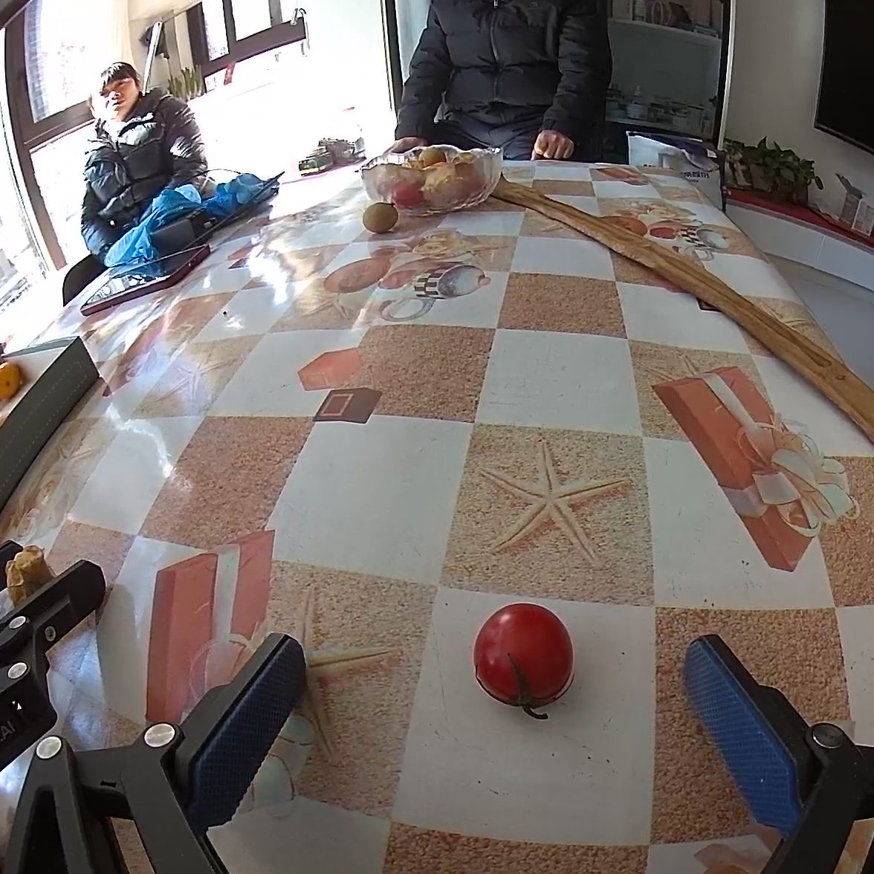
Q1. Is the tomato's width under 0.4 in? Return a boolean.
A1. False

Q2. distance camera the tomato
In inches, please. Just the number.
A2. 3.8

